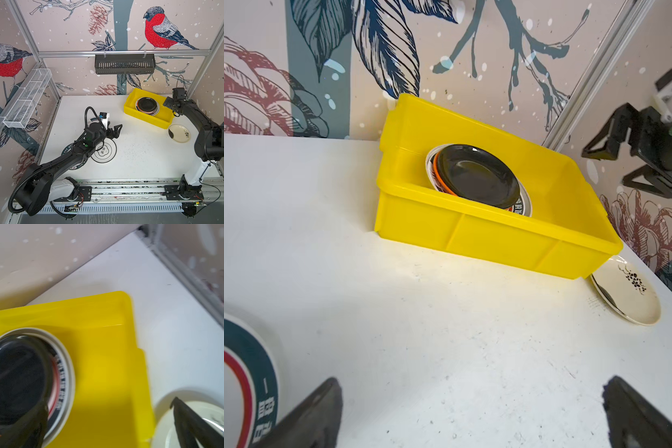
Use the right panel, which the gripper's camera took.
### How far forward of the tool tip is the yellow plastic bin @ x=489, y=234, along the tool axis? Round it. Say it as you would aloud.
twenty-seven centimetres

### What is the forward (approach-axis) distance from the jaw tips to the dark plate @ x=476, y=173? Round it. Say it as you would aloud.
forty-one centimetres

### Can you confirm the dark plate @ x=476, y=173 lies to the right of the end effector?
yes

